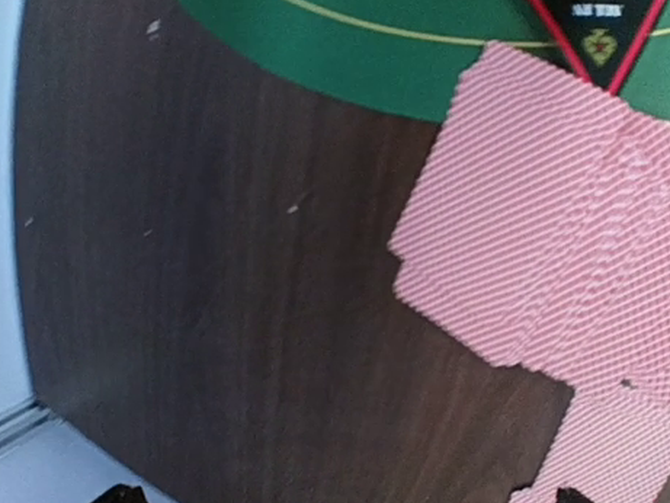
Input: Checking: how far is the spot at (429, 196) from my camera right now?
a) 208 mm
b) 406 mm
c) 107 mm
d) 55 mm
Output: a
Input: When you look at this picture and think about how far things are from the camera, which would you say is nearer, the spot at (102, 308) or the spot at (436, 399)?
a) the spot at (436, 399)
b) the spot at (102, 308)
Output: a
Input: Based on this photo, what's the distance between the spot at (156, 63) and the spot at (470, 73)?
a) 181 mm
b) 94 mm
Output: a
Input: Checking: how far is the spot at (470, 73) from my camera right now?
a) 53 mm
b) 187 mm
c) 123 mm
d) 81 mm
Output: b
